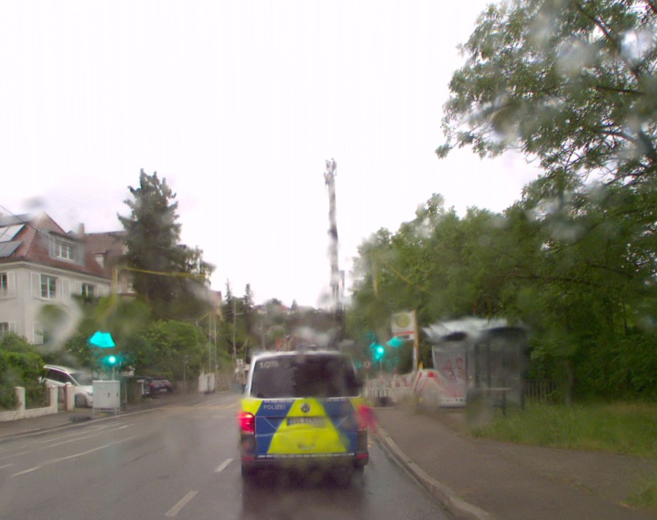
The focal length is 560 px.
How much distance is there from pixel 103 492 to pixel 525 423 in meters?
8.70

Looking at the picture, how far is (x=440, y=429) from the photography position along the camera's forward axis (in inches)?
526

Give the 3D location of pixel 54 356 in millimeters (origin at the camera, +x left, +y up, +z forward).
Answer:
(14039, -4811, 26929)

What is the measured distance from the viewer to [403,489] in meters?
7.16

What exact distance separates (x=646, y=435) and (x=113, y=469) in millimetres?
9427

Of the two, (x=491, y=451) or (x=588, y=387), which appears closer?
(x=491, y=451)

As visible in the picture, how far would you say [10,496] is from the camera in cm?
638

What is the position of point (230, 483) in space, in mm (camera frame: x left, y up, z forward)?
(1385, -3060, 7267)

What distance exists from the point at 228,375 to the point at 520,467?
53804 mm

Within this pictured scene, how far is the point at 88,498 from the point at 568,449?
7.98m

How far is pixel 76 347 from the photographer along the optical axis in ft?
99.5

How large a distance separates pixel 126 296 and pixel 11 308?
24206 millimetres

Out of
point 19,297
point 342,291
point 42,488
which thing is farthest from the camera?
point 342,291

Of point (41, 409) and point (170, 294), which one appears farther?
point (170, 294)

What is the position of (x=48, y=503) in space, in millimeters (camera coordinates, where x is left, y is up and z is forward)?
(3473, -2924, 6175)

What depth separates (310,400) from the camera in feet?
24.5

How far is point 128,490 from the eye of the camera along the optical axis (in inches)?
275

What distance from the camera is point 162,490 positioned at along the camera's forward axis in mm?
6902

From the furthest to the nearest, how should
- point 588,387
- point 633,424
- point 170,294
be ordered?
point 170,294 → point 588,387 → point 633,424

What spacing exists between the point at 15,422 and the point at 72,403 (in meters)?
4.93

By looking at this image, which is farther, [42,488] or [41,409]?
[41,409]

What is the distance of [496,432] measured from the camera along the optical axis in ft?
38.0

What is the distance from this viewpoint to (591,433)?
1054cm
